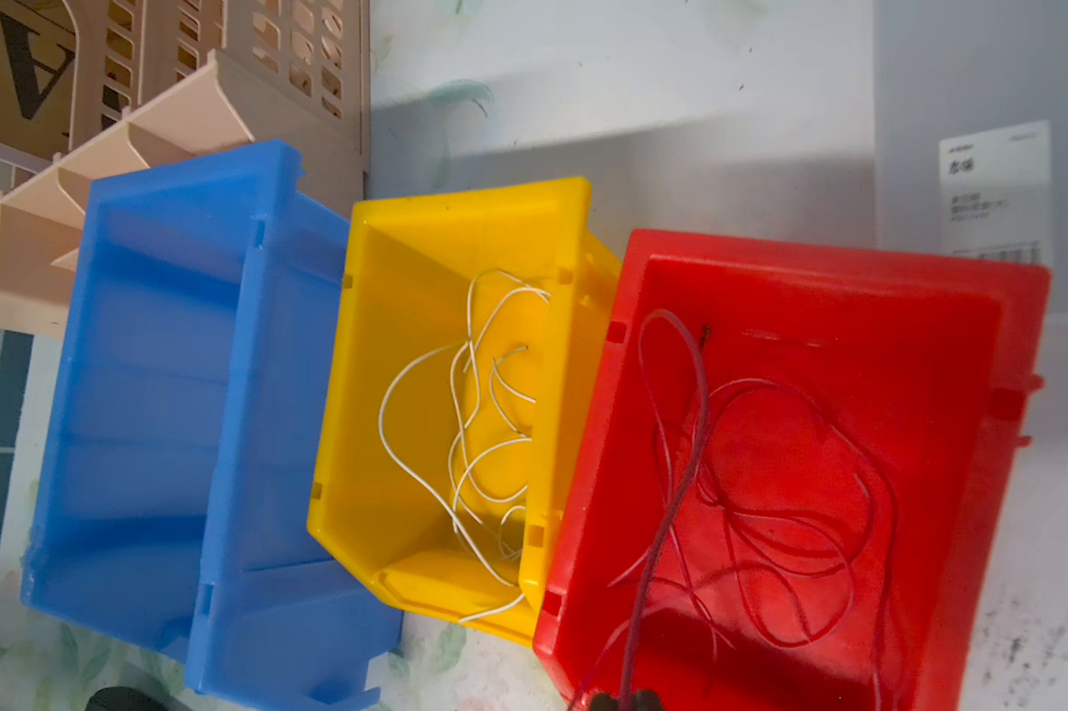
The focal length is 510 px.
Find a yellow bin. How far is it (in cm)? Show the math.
Location: (425, 244)
Edges: (408, 610), (497, 190)
Apparent size = sqrt((497 - 408)**2 + (610 - 190)**2) = 429 px
Actual size ~ 19.2 cm
Depth = focal length * actual size / apparent size = 510 * 19.2 / 429 = 22.8 cm
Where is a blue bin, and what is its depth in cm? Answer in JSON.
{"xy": [177, 557], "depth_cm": 30.3}
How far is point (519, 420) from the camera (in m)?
0.280
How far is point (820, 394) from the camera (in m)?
0.221
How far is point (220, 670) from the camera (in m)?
0.198
